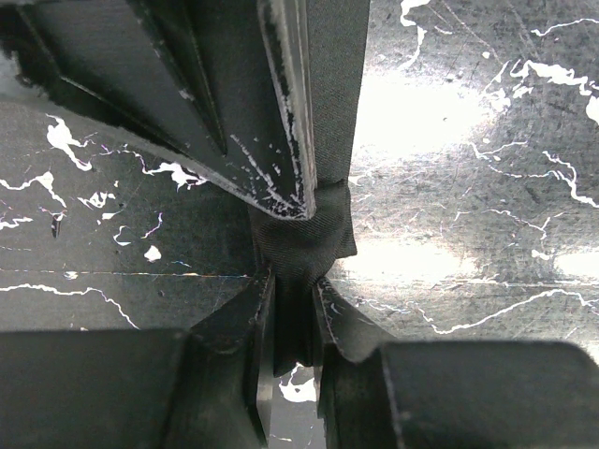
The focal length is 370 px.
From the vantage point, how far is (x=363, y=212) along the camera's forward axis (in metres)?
0.150

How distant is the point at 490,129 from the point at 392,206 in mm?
49

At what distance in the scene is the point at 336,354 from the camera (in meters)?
0.072

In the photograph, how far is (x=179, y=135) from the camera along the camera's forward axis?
89 millimetres

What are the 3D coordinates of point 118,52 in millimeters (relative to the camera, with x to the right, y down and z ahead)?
(-33, -32, 66)

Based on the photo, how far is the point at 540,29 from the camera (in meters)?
0.135

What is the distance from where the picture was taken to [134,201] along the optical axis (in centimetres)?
14.4

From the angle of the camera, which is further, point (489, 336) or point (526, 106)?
point (489, 336)

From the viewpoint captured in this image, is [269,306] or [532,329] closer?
[269,306]

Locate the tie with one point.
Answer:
[299, 238]

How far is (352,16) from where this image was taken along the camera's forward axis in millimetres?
127

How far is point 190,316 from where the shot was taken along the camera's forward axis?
0.518ft

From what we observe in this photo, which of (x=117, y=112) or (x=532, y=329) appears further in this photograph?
(x=532, y=329)

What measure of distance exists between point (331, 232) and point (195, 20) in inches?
3.11

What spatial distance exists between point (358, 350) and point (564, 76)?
14.2 cm

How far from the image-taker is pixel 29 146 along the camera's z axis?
0.451 feet

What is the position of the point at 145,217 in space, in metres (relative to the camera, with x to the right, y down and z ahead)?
(-0.062, -0.004, 0.146)

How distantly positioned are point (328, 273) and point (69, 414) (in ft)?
0.430
